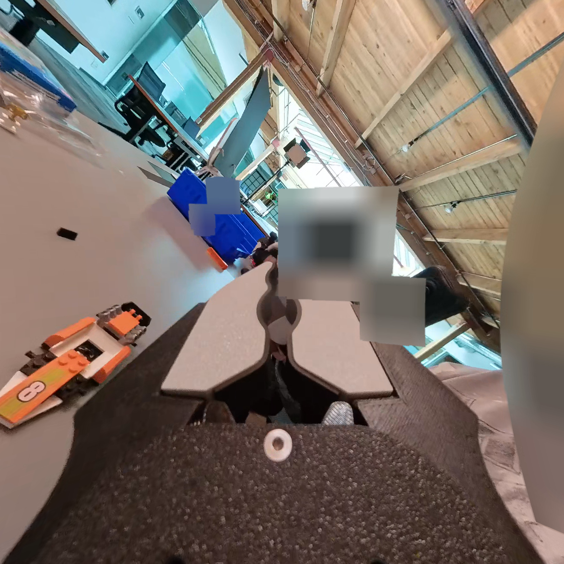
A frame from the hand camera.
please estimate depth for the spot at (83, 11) 3778 millimetres.
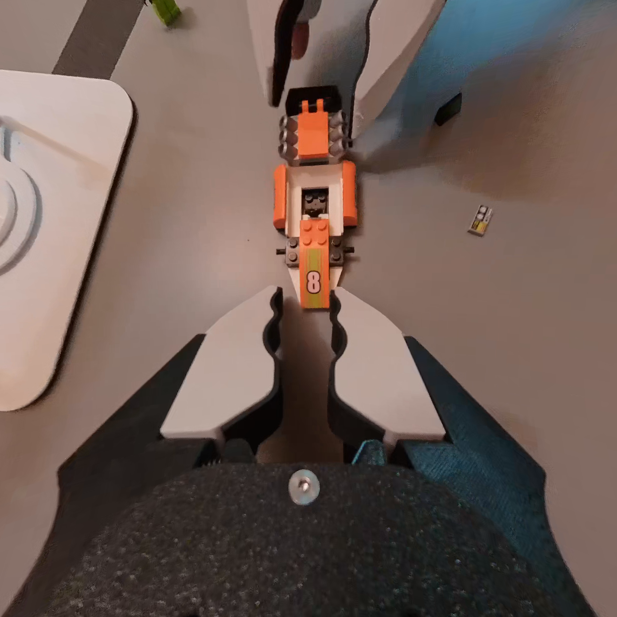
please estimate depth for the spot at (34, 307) 163 millimetres.
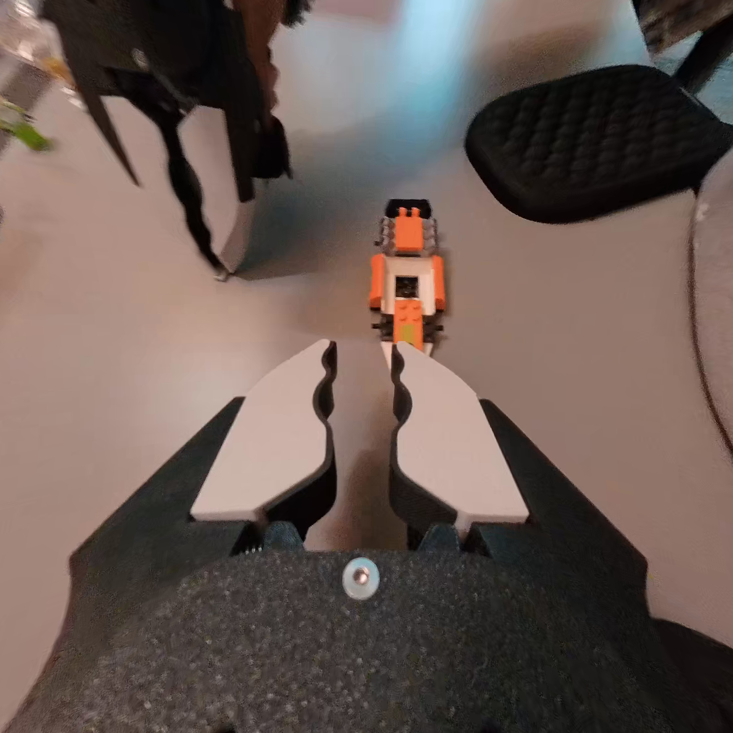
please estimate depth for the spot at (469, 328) 198 millimetres.
